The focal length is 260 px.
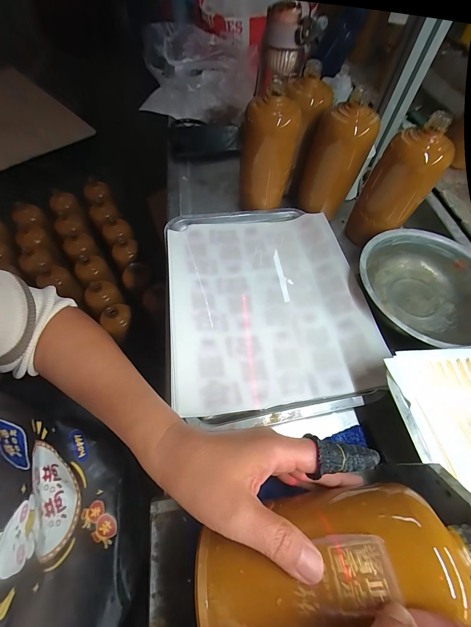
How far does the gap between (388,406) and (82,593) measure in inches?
12.91

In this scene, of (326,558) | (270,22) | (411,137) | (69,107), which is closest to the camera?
(326,558)

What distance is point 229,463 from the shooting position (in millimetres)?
177

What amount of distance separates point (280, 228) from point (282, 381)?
275mm

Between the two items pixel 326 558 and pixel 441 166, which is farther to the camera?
pixel 441 166

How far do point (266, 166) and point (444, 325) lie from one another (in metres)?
0.36

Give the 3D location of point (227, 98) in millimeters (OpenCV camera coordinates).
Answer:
(-19, -491, 599)

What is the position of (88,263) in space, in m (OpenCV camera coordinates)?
(-0.393, -0.133, 0.701)

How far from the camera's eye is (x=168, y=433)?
0.20 metres

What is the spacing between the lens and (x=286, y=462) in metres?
0.18

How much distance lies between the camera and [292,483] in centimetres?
21.7

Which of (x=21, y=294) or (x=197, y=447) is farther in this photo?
(x=21, y=294)

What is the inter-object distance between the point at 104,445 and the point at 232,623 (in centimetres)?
22.8

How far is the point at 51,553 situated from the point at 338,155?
1.843ft

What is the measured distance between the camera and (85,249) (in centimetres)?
74.1

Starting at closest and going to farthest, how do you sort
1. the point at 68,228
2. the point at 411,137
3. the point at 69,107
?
the point at 411,137 → the point at 68,228 → the point at 69,107

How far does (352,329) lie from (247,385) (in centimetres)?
16.5

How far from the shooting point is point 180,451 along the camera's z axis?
184 mm

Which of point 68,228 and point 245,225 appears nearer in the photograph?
point 245,225

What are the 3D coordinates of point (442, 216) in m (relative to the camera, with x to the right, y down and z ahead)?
(0.368, -0.173, 0.467)

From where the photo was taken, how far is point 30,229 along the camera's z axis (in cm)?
75.7

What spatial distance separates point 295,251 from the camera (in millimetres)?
437

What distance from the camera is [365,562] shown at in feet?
0.51
